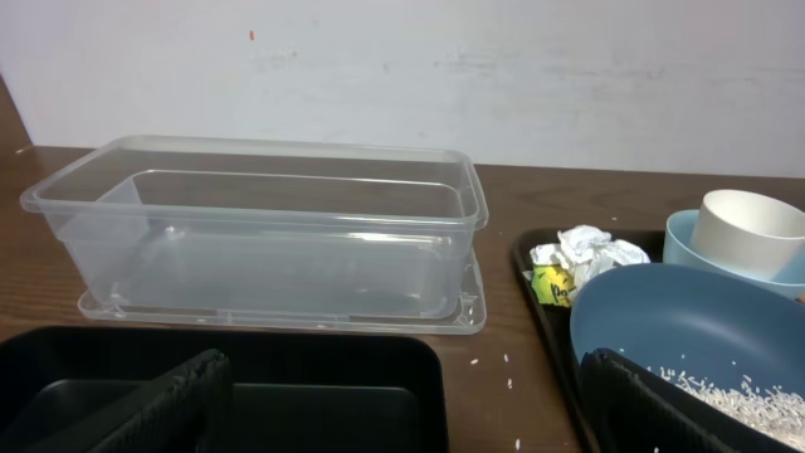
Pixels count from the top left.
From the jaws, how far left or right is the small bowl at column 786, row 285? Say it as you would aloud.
right by thirty centimetres

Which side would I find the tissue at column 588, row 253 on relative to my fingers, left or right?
right

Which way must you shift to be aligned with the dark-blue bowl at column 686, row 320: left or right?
right

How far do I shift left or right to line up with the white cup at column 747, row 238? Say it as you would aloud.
right by twenty-six centimetres

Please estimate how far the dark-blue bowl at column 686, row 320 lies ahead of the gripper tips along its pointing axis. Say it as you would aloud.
nineteen centimetres

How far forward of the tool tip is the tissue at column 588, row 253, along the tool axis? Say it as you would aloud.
twenty-five centimetres

